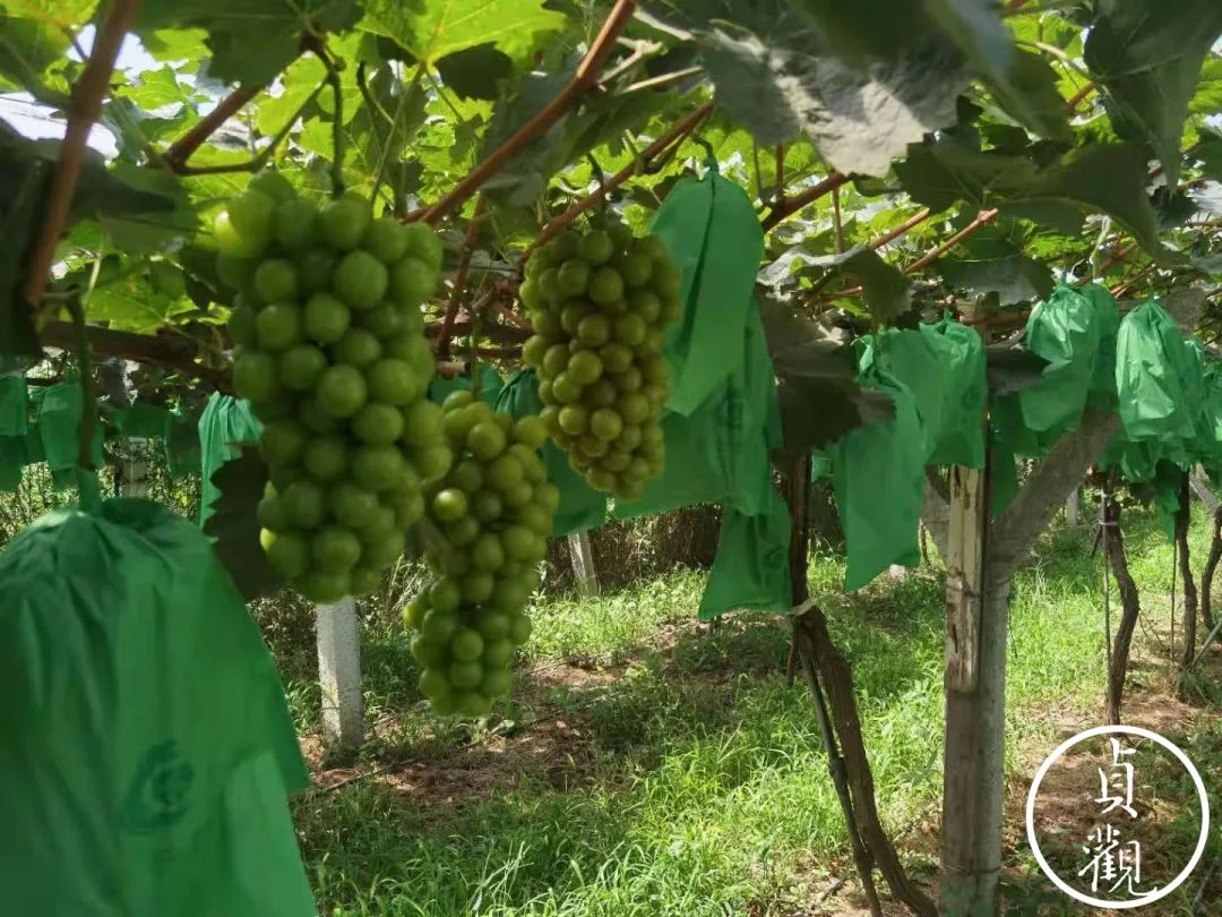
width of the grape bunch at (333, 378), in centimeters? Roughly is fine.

10 cm.

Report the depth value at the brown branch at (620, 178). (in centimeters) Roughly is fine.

101 cm.

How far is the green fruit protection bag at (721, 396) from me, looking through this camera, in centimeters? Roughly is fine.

108 cm.

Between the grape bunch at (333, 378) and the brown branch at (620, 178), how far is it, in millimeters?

390 mm.

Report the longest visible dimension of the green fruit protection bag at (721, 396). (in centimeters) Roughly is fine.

34 cm.

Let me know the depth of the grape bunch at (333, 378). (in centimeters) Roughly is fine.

68 cm.

